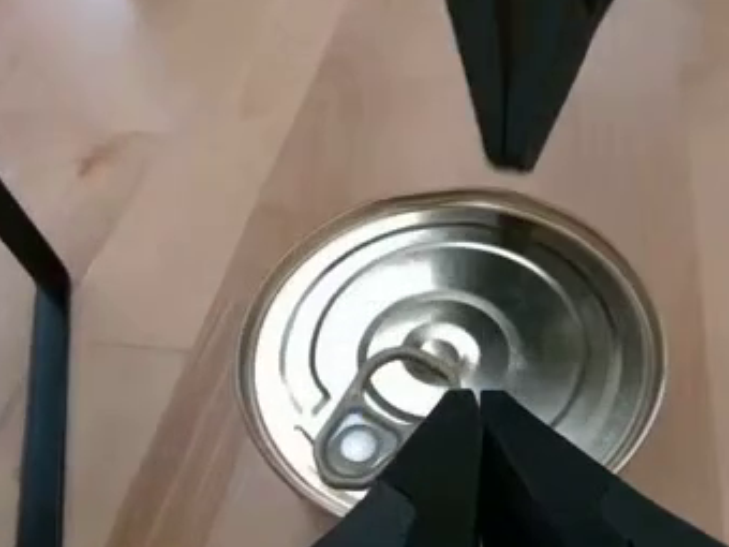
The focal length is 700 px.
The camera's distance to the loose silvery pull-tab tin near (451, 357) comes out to 0.138 m.
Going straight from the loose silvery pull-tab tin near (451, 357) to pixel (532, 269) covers 0.026 m.
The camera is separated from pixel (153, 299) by 0.225 m.
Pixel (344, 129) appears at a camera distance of 0.272 m.
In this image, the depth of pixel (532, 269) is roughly 0.145 m.
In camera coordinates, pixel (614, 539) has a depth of 0.060 m.
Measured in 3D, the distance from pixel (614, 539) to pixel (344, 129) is 0.229 m.
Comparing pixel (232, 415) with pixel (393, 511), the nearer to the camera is pixel (393, 511).
